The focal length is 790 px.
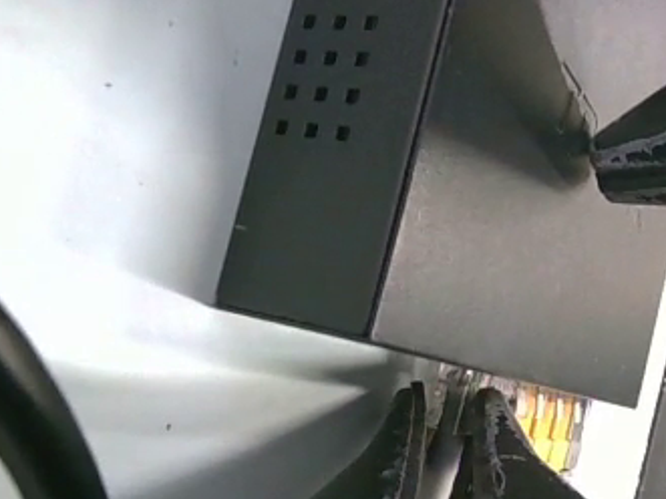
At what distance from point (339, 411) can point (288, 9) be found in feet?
0.23

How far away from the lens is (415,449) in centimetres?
11.7

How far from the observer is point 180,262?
0.11m

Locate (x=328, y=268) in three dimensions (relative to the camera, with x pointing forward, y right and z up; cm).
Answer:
(10.6, 0.0, -0.3)

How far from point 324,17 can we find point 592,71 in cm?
6.2

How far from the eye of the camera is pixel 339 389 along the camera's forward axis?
0.465ft

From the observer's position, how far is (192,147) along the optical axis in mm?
108

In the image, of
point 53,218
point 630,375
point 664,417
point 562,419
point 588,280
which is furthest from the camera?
point 664,417

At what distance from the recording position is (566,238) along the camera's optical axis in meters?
0.15

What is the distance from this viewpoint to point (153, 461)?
0.11 meters

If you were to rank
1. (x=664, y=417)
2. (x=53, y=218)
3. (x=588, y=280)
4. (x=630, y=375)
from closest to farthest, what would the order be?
(x=53, y=218), (x=588, y=280), (x=630, y=375), (x=664, y=417)

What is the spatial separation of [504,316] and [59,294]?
73 mm

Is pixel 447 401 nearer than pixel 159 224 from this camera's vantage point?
No

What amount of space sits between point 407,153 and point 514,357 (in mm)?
56

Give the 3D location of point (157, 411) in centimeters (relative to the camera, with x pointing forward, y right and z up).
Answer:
(10.8, -2.3, -2.2)

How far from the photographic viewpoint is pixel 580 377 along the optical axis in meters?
0.18

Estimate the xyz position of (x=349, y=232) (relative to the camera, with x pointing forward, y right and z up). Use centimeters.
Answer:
(10.5, 0.2, 0.2)

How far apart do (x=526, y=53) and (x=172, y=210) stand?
6.1cm

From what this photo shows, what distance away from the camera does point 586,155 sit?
155mm

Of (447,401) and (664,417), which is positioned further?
(664,417)

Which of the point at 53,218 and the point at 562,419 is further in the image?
the point at 562,419

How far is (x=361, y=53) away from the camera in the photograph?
111mm
